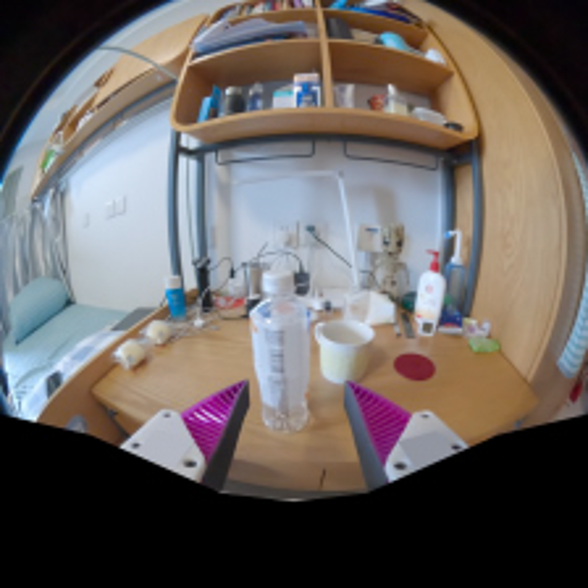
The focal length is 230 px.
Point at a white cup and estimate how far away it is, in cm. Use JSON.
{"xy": [345, 350], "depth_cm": 31.8}
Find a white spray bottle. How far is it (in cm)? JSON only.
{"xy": [429, 290], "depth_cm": 49.1}
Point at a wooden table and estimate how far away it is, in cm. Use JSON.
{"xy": [164, 384], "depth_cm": 33.2}
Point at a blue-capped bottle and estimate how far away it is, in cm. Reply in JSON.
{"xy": [177, 297], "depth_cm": 52.6}
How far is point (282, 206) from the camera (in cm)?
69.4
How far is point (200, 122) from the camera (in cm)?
39.2
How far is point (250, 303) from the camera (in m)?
0.593
